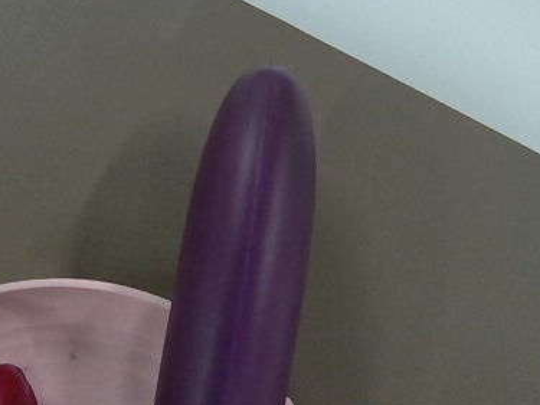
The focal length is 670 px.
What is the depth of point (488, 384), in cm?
25.8
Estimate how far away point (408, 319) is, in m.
0.27
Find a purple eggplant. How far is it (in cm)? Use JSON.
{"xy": [241, 273], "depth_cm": 19.5}
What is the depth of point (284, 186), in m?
0.20
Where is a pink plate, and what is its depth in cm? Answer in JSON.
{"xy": [84, 339], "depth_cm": 25.0}
